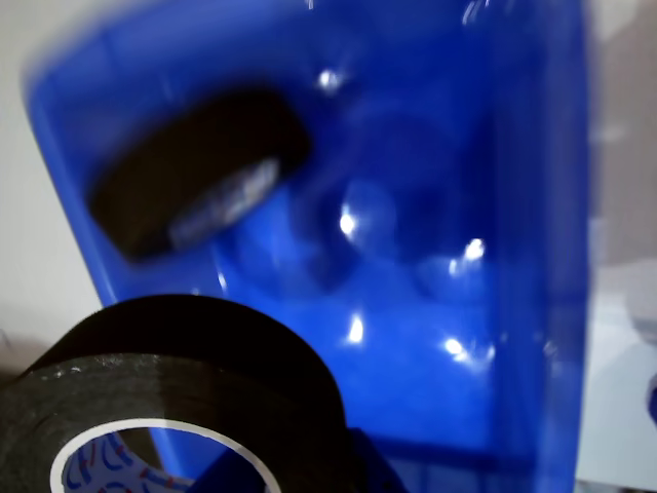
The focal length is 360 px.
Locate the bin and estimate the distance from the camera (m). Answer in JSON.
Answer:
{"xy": [430, 256], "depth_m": 0.163}

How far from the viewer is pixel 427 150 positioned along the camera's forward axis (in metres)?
0.15

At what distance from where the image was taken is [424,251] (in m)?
0.16

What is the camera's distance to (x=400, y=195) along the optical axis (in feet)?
0.52

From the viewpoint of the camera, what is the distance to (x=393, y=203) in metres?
0.16

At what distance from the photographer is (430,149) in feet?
0.48

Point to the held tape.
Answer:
[176,358]

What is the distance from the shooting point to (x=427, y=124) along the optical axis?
0.475 feet

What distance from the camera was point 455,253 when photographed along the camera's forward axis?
159mm

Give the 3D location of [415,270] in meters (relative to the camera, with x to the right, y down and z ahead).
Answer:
(0.042, 0.009, 0.168)

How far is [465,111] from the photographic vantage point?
0.454ft
